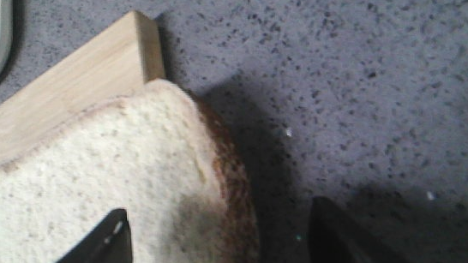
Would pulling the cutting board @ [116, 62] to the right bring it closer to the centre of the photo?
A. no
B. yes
B

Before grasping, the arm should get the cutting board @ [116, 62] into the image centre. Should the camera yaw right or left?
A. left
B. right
A

